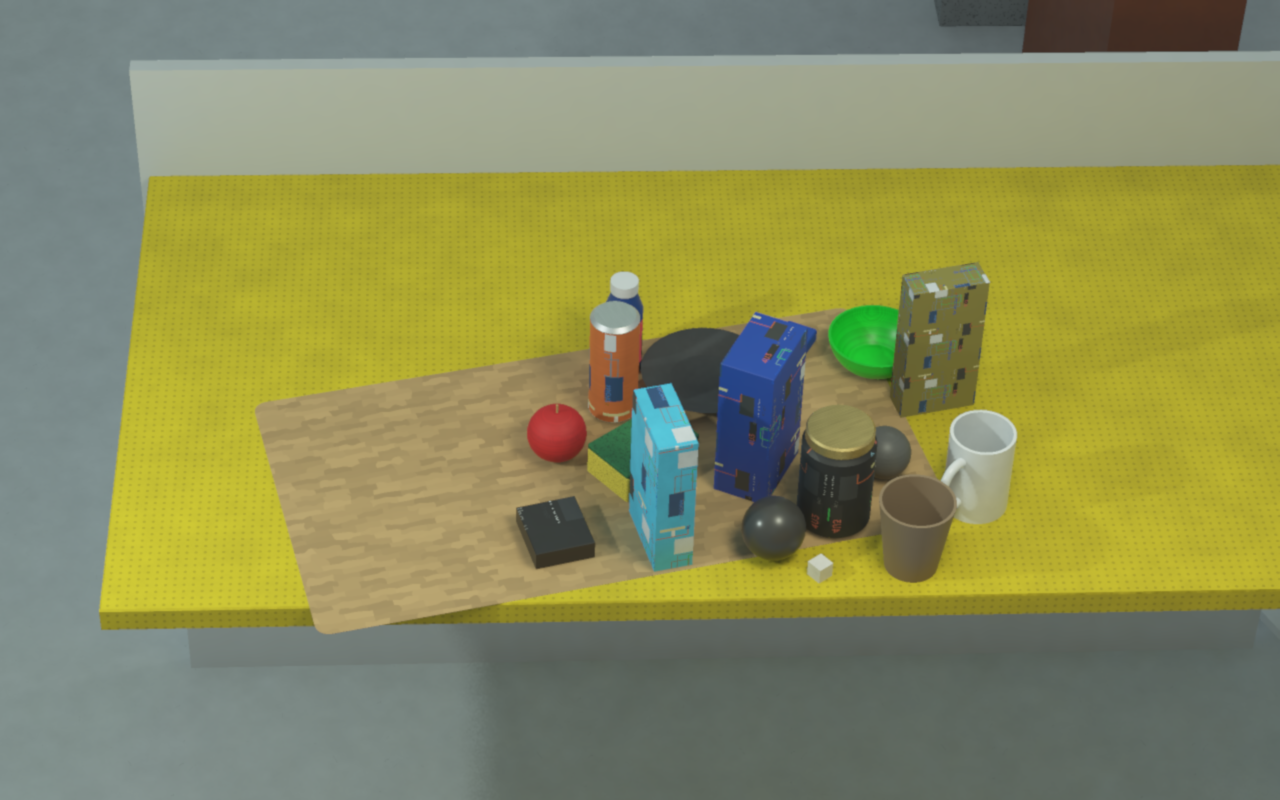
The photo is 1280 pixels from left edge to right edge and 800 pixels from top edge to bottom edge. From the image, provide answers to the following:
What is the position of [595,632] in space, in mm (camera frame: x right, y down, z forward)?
(-60, 316, 4198)

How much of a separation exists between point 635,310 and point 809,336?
24.8 cm

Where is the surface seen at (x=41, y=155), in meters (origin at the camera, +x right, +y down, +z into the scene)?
(-0.979, -0.400, 5.055)

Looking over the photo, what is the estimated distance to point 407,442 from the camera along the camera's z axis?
331.1cm

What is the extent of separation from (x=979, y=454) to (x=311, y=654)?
1.330 metres

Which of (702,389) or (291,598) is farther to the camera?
(702,389)

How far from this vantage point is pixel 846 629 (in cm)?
421.8

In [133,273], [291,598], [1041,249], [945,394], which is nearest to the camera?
[291,598]

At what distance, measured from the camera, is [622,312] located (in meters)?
3.273

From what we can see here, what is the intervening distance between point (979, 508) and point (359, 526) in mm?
646

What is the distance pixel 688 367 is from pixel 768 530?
12.67 inches

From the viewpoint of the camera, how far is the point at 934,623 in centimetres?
421.9

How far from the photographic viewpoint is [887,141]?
12.036ft

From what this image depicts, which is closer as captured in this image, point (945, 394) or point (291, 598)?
point (291, 598)

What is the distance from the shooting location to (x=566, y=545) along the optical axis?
10.389ft

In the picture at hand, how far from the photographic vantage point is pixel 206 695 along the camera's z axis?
4.168 meters

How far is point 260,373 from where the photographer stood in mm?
3390
